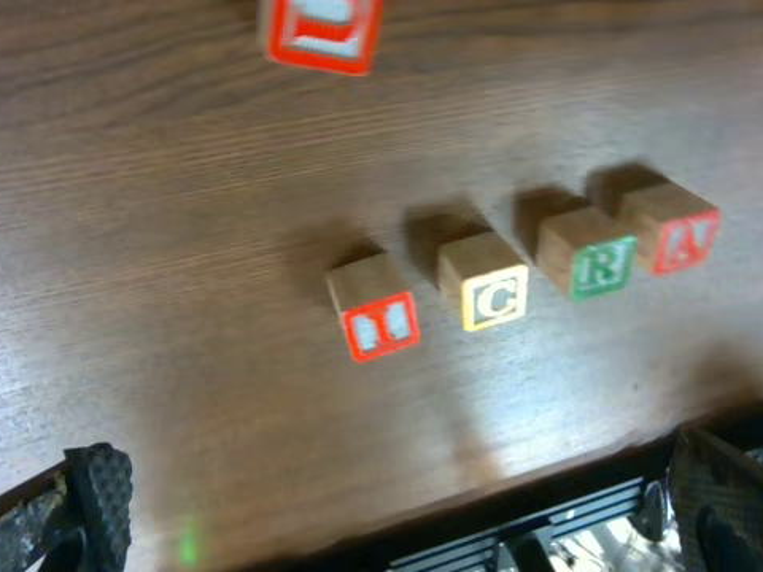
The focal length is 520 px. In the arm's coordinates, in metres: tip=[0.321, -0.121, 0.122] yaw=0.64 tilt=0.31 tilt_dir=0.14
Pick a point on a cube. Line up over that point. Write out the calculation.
Cube: pixel (484, 270)
Where the gripper would land: (291, 188)
Offset right in the picture ≈ 0.073 m
Offset up in the picture ≈ -0.034 m
Picture right, in the arm's axes = (cos(yaw), sin(yaw)) = (cos(0.64), sin(0.64)) = (0.802, 0.597)
Picture up, in the arm's axes = (-sin(yaw), cos(yaw)) = (-0.597, 0.802)
Move = offset right × picture right + offset up × picture up = 0.073 × (0.802, 0.597) + (-0.034) × (-0.597, 0.802) = (0.079, 0.016) m
New position = tip + move = (0.321, -0.121) + (0.079, 0.016) = (0.400, -0.105) m
Distance to move = √(0.079² + 0.016²) = 0.081 m
Lined up before moving (within 0.02 m)? 0.081 ≥ 0.02, so no
